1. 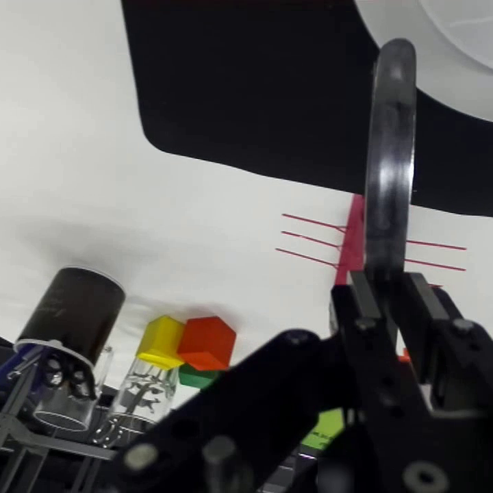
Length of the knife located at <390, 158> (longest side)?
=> 79 millimetres.
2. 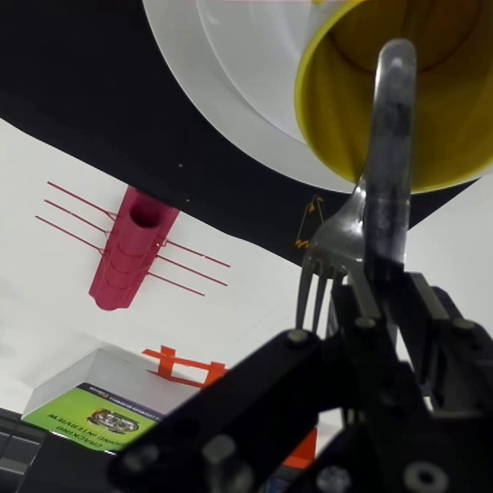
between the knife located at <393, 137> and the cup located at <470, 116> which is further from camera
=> The cup.
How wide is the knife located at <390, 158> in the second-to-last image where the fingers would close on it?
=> 16 millimetres.
